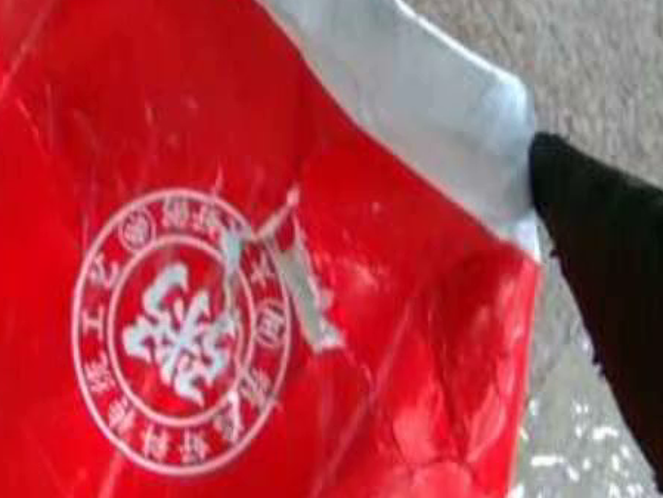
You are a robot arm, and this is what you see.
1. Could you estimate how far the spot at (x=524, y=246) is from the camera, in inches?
Roughly 5.6 in.
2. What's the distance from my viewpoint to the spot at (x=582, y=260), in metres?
Roughly 0.123 m.
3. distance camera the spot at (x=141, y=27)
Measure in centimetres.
Roughly 13.2 cm.
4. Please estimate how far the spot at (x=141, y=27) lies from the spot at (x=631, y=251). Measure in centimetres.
Roughly 8.5 cm.
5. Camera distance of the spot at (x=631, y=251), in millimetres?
Roughly 112 mm.
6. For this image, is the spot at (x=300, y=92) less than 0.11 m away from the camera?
No.
